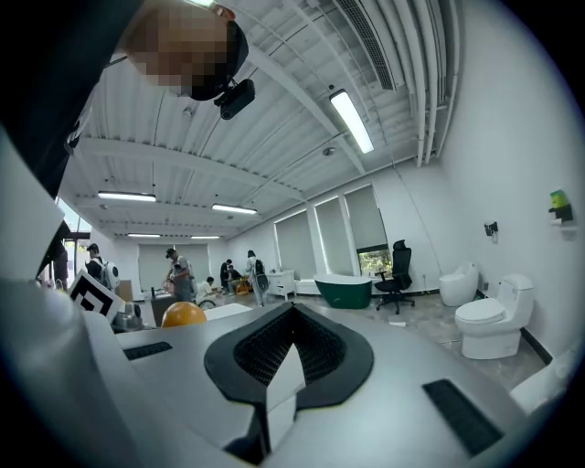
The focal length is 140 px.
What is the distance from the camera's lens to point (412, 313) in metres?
1.54

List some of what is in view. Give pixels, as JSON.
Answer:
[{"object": "food", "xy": [182, 314]}]

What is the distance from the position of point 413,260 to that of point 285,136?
121.97 inches

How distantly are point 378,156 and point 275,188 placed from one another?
2290 millimetres

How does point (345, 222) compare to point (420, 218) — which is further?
point (345, 222)

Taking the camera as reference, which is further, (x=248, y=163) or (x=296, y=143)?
(x=248, y=163)

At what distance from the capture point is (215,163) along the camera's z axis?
6.314 ft

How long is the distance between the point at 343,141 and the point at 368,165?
1.18 m

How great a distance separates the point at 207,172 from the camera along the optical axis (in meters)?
1.90

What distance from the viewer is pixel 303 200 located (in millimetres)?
3621

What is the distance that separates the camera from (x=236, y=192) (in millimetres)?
3041

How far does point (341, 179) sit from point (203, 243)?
17.661 ft

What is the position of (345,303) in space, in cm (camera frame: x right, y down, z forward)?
(98.8, 130.9, 243.2)

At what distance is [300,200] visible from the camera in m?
3.73

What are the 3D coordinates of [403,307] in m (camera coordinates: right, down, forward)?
(1.832, 1.208, 1.795)

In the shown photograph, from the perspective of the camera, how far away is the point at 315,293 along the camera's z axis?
349.2 cm

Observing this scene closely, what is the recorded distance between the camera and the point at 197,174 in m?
2.09

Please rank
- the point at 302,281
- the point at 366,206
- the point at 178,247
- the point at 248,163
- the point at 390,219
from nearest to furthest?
the point at 248,163 < the point at 390,219 < the point at 366,206 < the point at 302,281 < the point at 178,247
